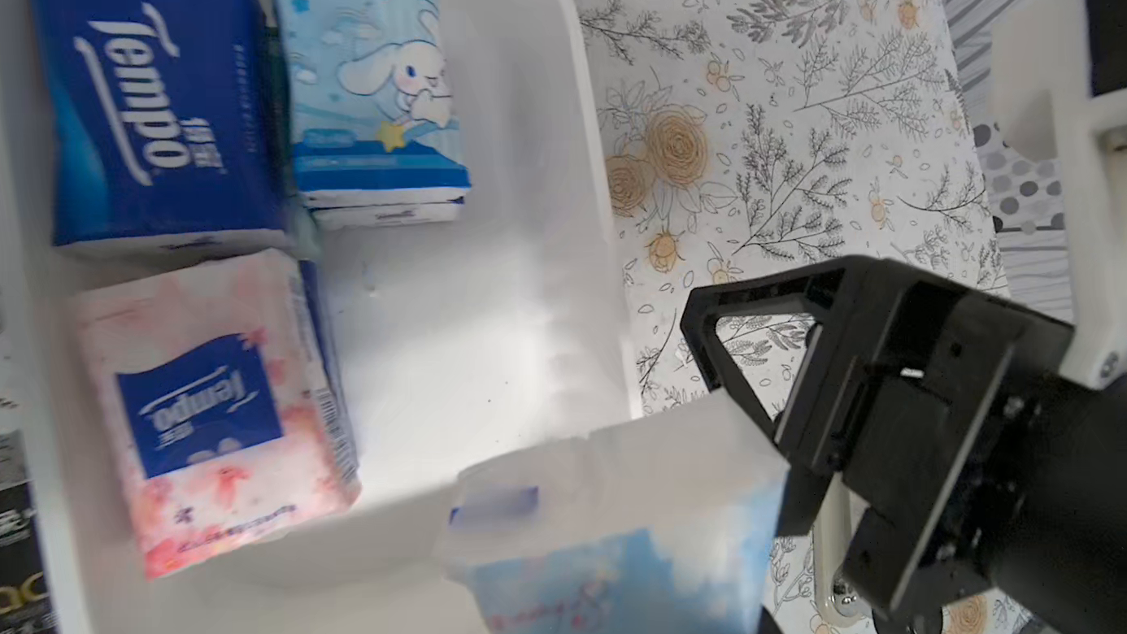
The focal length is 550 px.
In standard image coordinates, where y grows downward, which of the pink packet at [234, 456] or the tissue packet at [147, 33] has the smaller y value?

the tissue packet

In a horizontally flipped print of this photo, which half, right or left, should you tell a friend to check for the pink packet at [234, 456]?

right

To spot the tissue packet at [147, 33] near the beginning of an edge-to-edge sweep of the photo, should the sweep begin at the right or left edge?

left

